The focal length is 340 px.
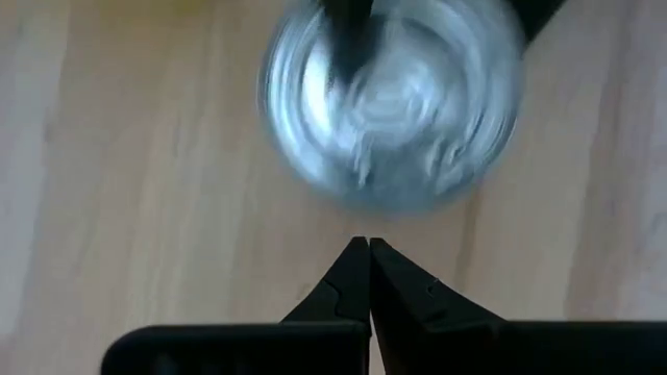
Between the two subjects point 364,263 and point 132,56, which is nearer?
point 364,263

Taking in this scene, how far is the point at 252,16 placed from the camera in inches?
5.57

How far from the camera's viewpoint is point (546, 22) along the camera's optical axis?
0.135 metres

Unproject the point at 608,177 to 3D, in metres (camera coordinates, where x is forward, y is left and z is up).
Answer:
(0.134, -0.109, 0.006)

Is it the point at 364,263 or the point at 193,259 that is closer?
the point at 364,263

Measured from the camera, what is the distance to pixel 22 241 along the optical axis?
0.147m

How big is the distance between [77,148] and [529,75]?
19.4 centimetres

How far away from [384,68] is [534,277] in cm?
10.3

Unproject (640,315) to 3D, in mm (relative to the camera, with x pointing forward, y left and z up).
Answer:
(134, -122, -49)

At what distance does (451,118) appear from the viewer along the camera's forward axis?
12.3 centimetres

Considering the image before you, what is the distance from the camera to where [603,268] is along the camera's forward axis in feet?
0.441

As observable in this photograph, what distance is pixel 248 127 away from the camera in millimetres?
142

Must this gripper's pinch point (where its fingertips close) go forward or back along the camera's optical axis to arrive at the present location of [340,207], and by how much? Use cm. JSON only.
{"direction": "forward", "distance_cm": 3.0}

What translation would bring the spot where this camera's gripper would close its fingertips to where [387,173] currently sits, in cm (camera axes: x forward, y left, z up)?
(1.4, -0.8, 2.6)

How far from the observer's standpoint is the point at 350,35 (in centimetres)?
12.9

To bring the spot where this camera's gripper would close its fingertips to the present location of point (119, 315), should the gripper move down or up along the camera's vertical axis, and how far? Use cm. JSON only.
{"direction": "down", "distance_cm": 3.5}

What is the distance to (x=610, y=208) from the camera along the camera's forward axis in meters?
0.134

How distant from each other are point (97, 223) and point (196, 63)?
8.2cm

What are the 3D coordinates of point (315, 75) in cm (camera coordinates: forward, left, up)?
(12.9, 0.8, 4.4)

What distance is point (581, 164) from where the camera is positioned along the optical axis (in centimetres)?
13.5

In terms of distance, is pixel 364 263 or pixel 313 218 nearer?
pixel 364 263

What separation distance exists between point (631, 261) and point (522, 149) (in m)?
0.062

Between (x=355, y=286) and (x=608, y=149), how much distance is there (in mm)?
128

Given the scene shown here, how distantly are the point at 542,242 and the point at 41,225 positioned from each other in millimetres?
214

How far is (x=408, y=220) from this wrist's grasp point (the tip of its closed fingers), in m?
0.035
